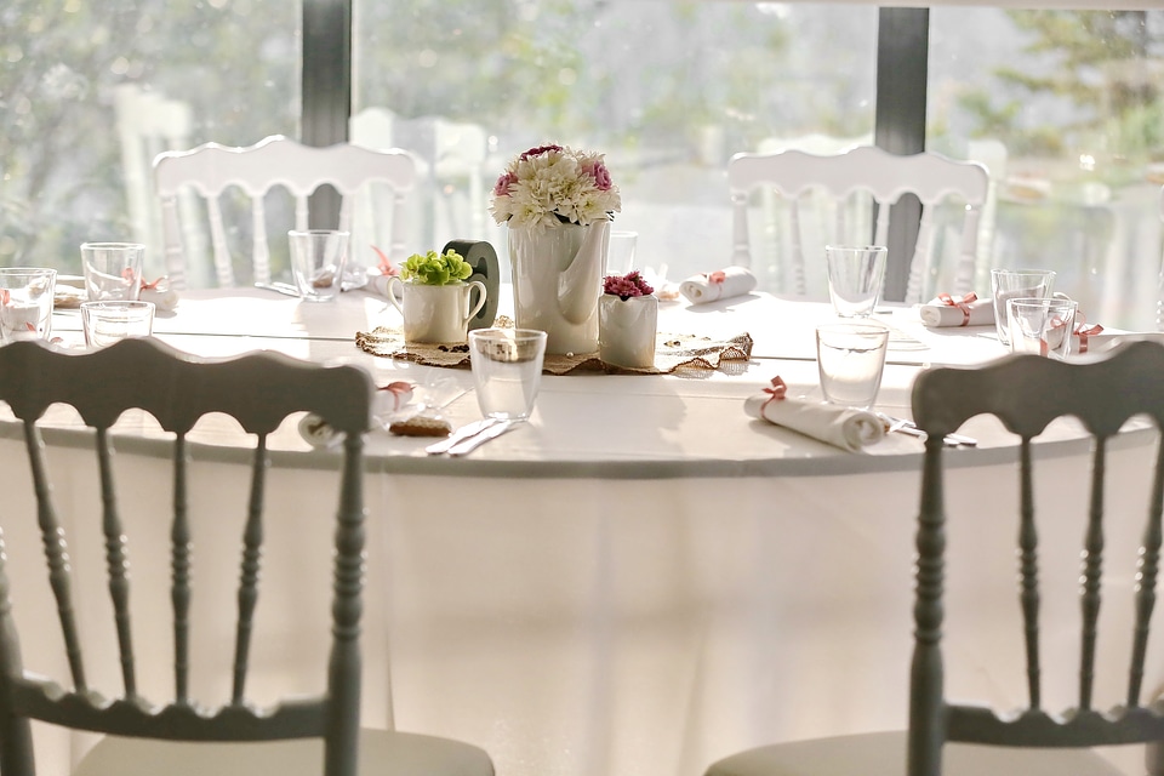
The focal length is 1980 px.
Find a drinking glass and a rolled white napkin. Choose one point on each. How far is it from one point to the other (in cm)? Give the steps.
Drinking glass: at (507, 370), depth ≈ 217.2 cm
Rolled white napkin: at (819, 420), depth ≈ 214.9 cm
Difference across the image ≈ 34.4 cm
Depth difference = 217.2 - 214.9 = 2.3 cm
Straight-line distance = √(difference across the image² + depth difference²) = √(34.4² + 2.3²) = 34.5 cm
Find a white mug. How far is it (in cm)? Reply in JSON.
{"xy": [435, 309], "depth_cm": 262.2}
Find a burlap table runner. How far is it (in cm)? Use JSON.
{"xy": [574, 361], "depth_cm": 251.9}
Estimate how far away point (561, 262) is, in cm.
253.0
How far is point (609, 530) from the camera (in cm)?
214.2
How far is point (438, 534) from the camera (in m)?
2.15
